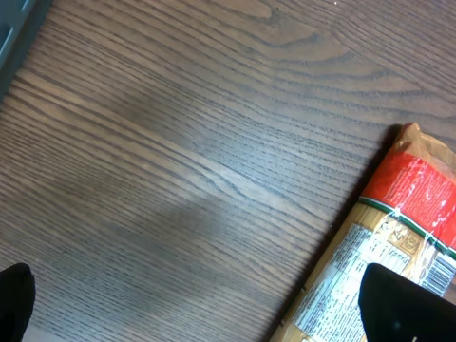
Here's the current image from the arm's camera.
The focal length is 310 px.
[request] Q: in the end effector's frame, how should the end effector translate to align with the barcode at pixel (x=436, y=280)? A rough figure will do. Don't use digits.
[reply] seventeen centimetres to the right and nine centimetres down
